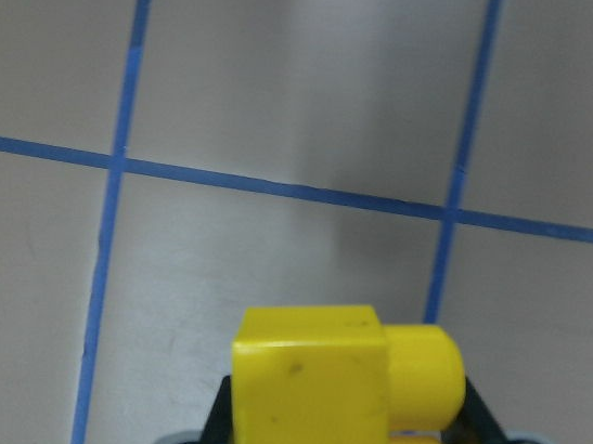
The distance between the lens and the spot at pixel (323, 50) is 372 mm.
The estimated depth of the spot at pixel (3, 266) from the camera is 397 mm.
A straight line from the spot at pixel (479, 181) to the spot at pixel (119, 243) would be 276 mm long.
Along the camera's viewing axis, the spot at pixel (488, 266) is 378 mm out.
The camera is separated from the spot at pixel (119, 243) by 387 mm.
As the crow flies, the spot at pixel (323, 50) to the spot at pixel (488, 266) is 205 mm.
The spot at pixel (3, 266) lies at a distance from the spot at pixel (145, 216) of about 121 mm.
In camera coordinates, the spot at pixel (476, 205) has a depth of 372 mm.
